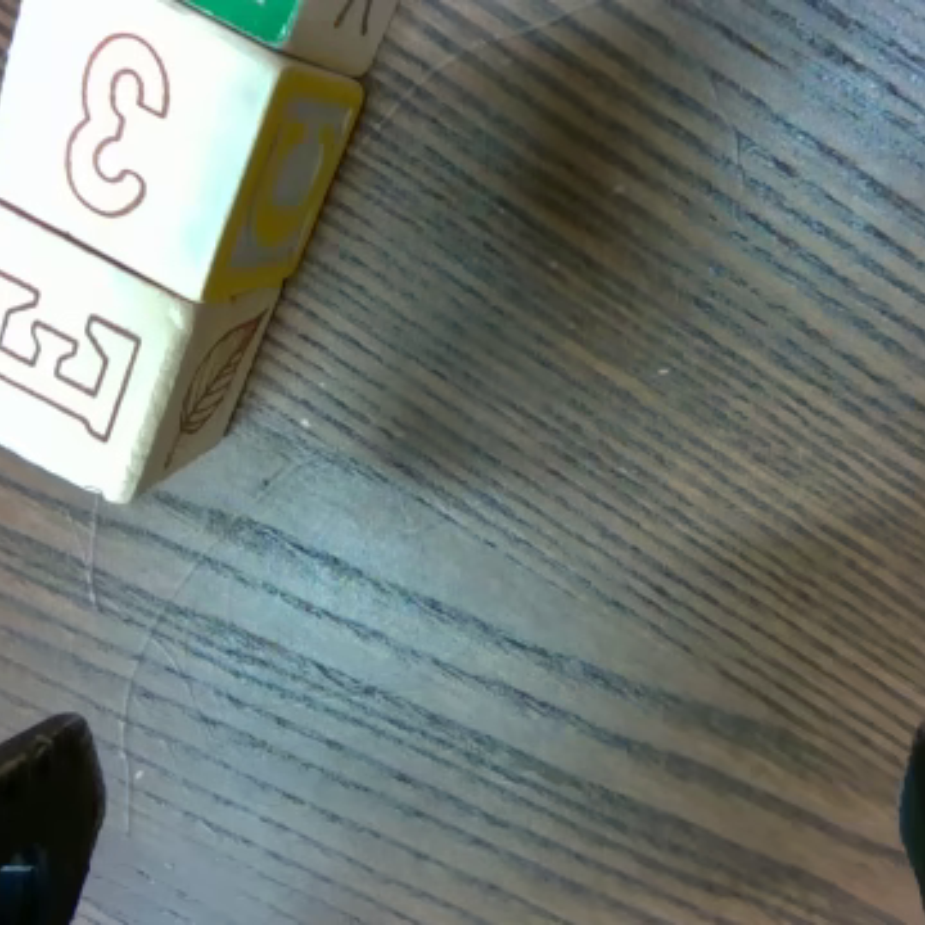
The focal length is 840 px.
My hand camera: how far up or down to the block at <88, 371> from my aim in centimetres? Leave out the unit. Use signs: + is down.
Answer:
-3.8
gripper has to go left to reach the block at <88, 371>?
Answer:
Yes
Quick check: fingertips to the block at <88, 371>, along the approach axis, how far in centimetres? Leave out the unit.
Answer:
2.7
